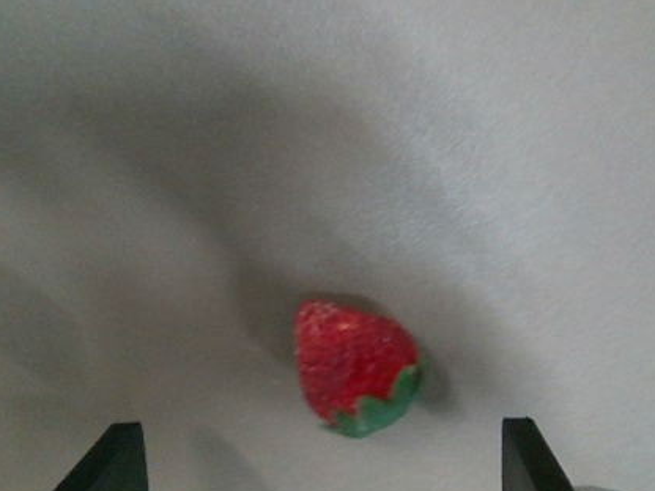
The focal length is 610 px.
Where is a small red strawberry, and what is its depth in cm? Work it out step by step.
Location: (356, 358)
Opposite edges: (296, 358), (416, 389)
Apparent span = sqrt((416 - 296)**2 + (389 - 358)**2) = 124 px
Real span ~ 3.1 cm
Distance = focal length * real span / apparent span = 610 * 3.1 / 124 = 15.2 cm
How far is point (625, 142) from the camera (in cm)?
16.7
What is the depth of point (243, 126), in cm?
15.6
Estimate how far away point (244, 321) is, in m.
0.165
